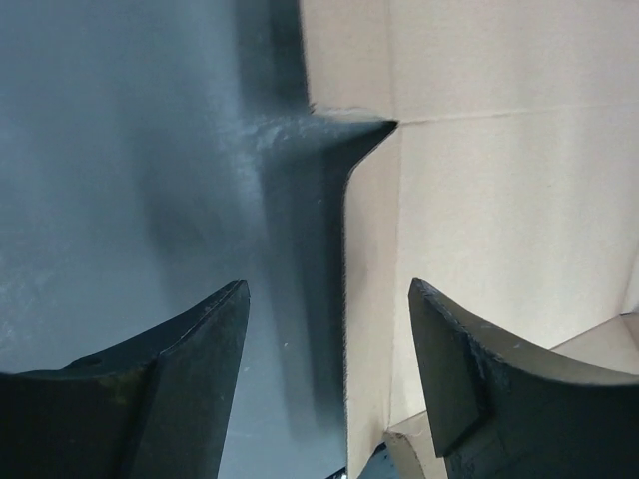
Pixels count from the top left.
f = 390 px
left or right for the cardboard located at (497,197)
Right.
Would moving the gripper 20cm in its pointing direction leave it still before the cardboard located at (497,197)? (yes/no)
No.
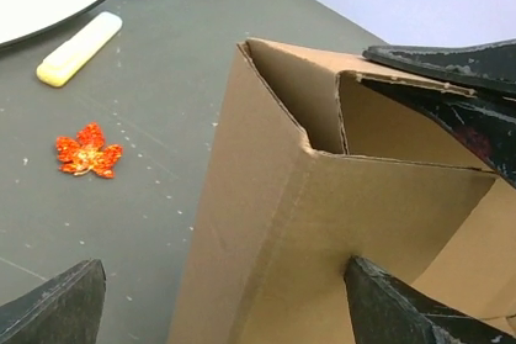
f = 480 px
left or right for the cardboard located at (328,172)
Right.
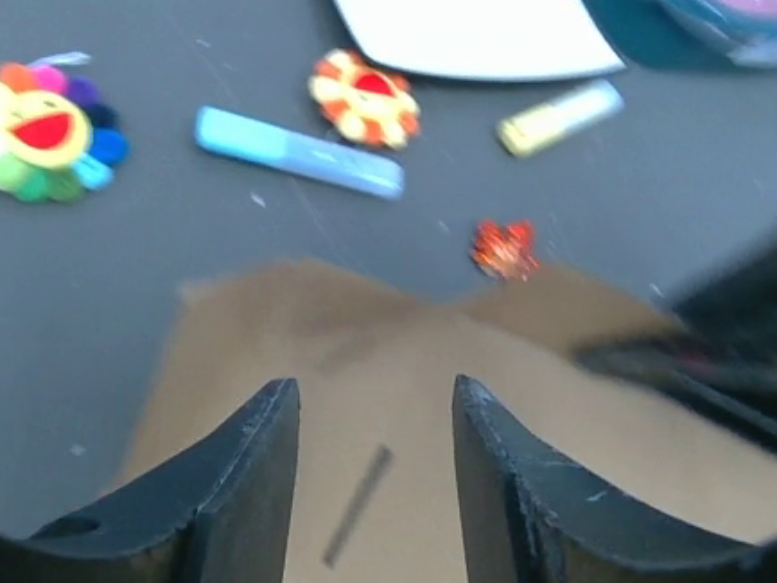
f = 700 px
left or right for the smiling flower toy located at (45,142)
Left.
